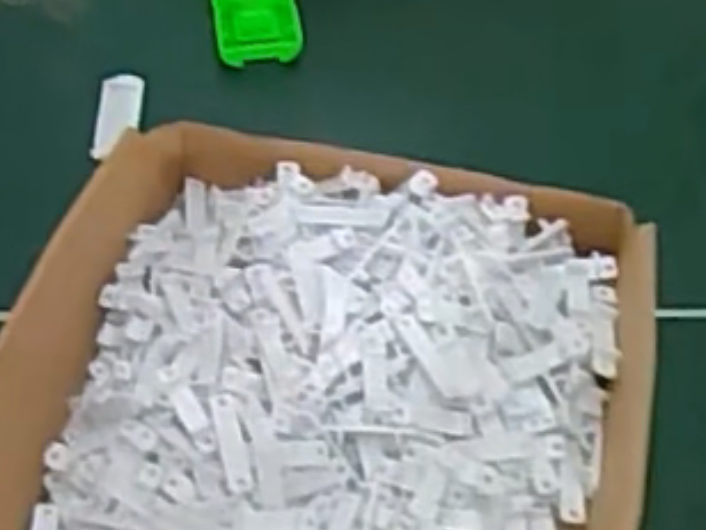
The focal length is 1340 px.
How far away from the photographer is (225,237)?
55.3cm

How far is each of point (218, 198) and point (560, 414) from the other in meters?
0.173

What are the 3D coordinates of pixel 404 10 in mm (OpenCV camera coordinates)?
(32, -156, 814)

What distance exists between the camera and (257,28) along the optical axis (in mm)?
675

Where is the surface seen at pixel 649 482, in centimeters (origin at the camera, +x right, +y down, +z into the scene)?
(11.6, 8.5, 53.9)

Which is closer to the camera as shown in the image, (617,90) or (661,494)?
(661,494)

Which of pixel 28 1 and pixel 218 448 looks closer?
pixel 218 448

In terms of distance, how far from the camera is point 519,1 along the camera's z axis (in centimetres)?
78.8

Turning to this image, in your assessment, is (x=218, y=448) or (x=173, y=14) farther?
(x=173, y=14)

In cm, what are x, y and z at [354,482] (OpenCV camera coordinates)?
(0.0, 8.1, 51.1)

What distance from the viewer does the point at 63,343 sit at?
525 millimetres

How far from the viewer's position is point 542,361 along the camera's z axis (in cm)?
52.7

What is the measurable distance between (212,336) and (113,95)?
19.6 cm

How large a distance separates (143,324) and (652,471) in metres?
0.209

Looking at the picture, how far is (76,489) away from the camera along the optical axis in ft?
1.646

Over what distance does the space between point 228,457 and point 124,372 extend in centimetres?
5.3

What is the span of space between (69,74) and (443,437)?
0.944 ft

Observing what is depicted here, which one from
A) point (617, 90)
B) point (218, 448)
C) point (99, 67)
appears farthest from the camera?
point (617, 90)

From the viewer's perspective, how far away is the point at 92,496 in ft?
1.642

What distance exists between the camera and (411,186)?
1.868ft

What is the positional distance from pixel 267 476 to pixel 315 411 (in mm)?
31

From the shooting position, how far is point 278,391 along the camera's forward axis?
51.9cm

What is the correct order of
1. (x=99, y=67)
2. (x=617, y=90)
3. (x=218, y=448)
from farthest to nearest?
1. (x=617, y=90)
2. (x=99, y=67)
3. (x=218, y=448)
